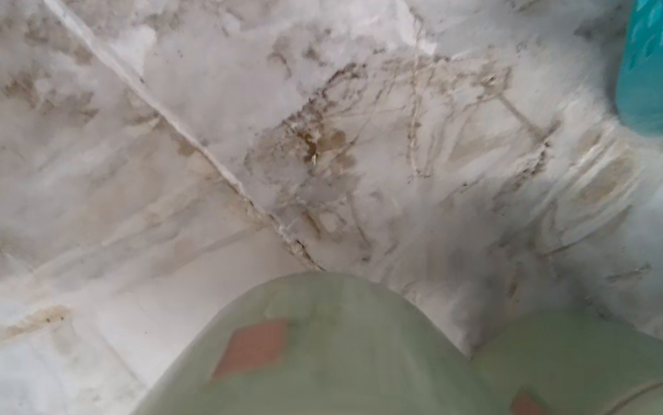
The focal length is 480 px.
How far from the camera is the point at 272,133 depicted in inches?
7.60

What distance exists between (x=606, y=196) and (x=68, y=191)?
0.217m

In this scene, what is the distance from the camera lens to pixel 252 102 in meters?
0.193

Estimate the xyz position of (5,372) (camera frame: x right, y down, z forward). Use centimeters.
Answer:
(-13.3, 6.3, 19.2)

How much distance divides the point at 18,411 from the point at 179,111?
132mm

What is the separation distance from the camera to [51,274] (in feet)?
0.631

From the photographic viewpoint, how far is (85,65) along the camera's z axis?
192 millimetres

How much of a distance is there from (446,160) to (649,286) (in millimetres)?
96

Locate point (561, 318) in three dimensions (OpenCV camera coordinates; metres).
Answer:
(0.087, 0.040, 0.183)

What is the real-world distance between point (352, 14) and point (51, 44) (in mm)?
120

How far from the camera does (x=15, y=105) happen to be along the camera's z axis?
19.1cm

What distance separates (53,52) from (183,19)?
5.3 cm

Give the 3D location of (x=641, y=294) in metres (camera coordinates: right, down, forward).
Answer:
(0.126, 0.033, 0.195)

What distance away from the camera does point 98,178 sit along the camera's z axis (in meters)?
0.192

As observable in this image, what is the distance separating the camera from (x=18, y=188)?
192mm

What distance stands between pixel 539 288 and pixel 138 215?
0.165 m

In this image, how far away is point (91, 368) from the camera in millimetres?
193

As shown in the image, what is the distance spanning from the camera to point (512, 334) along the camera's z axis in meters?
0.186
